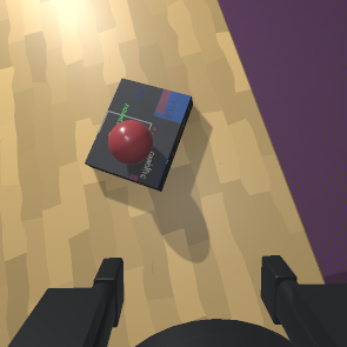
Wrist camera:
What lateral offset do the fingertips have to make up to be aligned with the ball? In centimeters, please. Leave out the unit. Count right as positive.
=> -5.7
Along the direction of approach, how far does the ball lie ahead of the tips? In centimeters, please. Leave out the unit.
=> 21.8
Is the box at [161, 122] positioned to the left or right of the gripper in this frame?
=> left
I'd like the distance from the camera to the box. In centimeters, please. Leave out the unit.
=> 40.9
